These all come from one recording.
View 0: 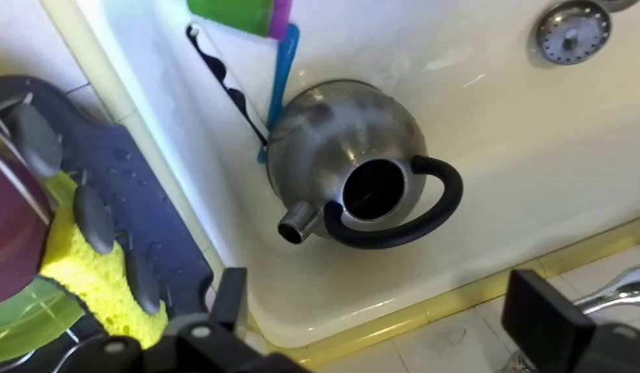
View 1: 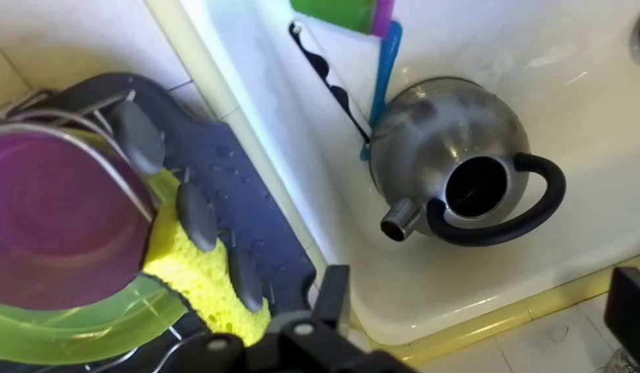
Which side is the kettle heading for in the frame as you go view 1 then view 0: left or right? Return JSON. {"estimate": "left"}
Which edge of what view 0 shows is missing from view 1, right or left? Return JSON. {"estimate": "right"}
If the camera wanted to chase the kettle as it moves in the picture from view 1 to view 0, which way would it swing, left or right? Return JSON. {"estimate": "left"}
